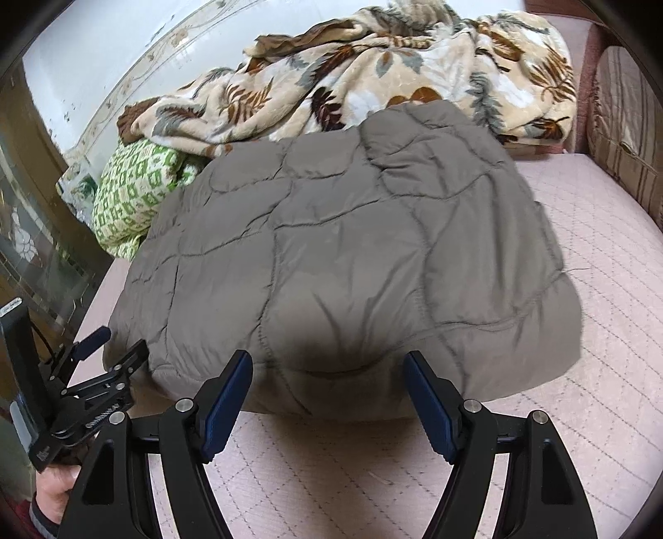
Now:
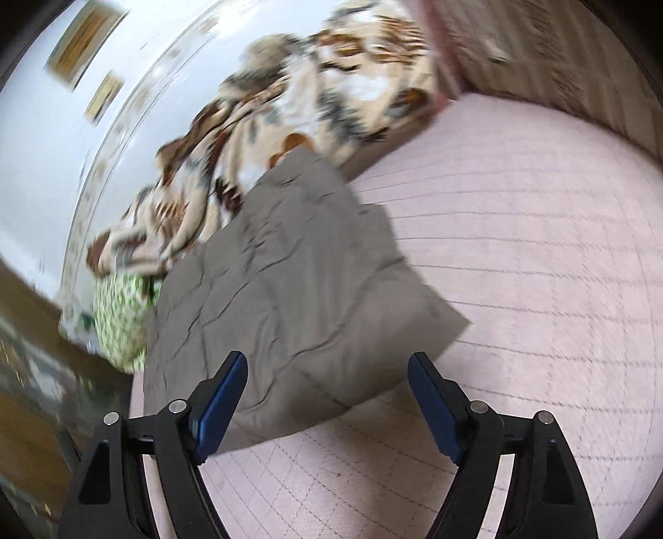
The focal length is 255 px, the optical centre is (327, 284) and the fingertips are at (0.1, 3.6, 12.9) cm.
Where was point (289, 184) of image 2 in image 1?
[435, 128]
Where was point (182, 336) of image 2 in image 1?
[233, 230]
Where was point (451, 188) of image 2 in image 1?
[566, 225]
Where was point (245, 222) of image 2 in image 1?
[362, 139]
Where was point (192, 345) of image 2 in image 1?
[251, 244]
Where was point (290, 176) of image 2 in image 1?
[438, 121]
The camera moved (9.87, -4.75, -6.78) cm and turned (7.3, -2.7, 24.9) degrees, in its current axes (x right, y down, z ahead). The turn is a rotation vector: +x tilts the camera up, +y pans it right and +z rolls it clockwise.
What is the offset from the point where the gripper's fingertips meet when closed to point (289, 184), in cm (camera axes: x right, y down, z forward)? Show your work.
Same point in image 1: (435, 128)
Lens distortion: too large to triangulate
Estimated depth ~ 29.3 cm
Right of the camera ~ -4.6 cm
Down from the camera ~ -12.3 cm
Offset = (right, down, depth) - fingertips = (-4.6, -12.3, 29.3) - (0.1, 3.6, 12.9) = (-4.7, -15.9, 16.4) cm
Between the fingers? no
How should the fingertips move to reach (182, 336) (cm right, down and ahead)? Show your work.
Same point in image 1: (233, 230)
Lens distortion: too large to triangulate
Estimated depth ~ 26.3 cm
Right of the camera ~ -17.2 cm
Down from the camera ~ 6.1 cm
Offset = (right, down, depth) - fingertips = (-17.2, 6.1, 26.3) - (0.1, 3.6, 12.9) = (-17.3, 2.5, 13.4) cm
Between the fingers? no
